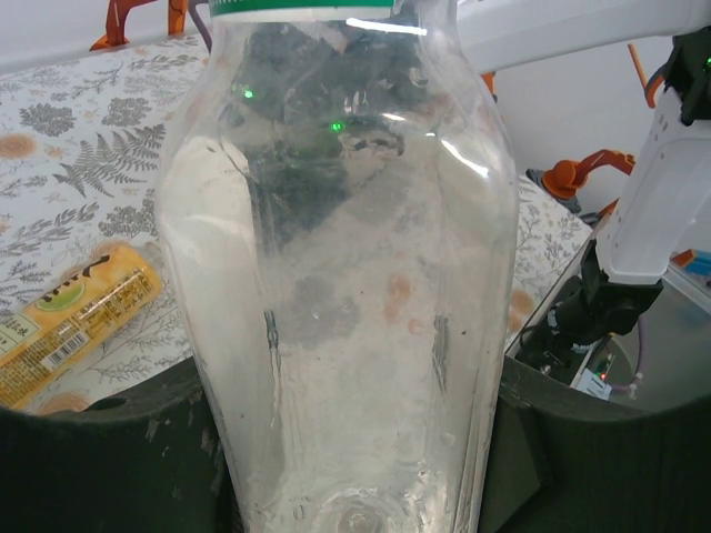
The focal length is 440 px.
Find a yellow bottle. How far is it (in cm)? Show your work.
Pixel: (72, 319)
Edge pixels: (49, 291), (95, 347)
Size in pixels = √((95 − 49)² + (347 − 291)²) = 72 px
True size ≈ 6.0 cm
Distance = focal length × true size ÷ size in pixels = 440 × 6.0 ÷ 72 = 36.7 cm
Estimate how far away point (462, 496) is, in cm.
8.4
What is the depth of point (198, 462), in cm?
7.3
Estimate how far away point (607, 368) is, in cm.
57.5
